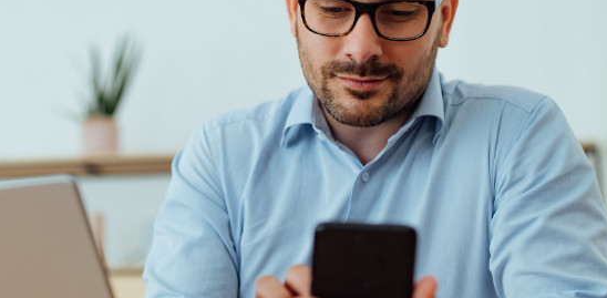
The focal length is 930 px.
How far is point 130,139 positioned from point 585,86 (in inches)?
59.6

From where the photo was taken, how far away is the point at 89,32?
3.27m

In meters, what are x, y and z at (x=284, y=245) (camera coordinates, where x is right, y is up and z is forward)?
(-0.03, -0.14, 1.35)

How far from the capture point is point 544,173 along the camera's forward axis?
1253mm

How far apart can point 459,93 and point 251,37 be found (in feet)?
6.16

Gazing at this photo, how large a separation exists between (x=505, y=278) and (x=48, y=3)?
252 cm

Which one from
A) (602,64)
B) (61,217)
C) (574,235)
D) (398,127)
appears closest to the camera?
(61,217)

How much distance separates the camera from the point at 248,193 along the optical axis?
4.47ft

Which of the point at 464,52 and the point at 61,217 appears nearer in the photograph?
the point at 61,217

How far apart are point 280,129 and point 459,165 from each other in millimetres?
280

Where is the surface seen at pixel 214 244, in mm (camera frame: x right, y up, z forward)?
(-130, -139, 1339)

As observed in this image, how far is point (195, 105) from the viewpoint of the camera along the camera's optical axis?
126 inches

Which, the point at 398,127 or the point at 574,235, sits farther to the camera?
the point at 398,127

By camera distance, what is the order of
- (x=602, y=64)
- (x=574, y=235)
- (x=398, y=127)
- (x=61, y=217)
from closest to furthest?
(x=61, y=217), (x=574, y=235), (x=398, y=127), (x=602, y=64)

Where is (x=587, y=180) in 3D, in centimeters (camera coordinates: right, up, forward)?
(37, -4, 125)

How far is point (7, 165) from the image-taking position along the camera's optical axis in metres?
2.95

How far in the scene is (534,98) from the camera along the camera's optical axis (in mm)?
1366

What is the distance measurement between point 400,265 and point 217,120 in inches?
32.1

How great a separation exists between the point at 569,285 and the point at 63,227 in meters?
0.67

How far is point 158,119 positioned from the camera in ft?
10.6

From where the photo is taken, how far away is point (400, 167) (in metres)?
1.36

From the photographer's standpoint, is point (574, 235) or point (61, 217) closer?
point (61, 217)

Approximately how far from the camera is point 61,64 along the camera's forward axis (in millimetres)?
3246
